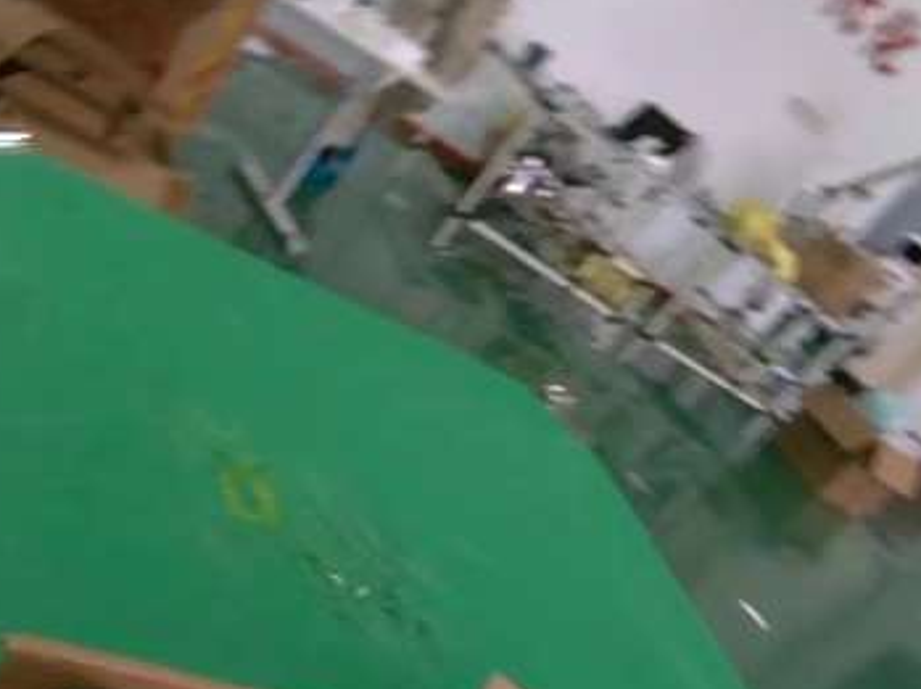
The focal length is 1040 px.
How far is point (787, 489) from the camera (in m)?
4.790
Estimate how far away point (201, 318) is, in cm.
65.7
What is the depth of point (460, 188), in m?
5.127
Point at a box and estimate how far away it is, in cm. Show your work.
Pixel: (856, 468)
Endpoints: (799, 418), (893, 498)
Size in the image = √((893 - 799)² + (498 - 418)²) = 123 px
Real size ≈ 61.0 cm
Distance = focal length · real size / size in the image = 1040 · 61.0 / 123 = 515.8 cm
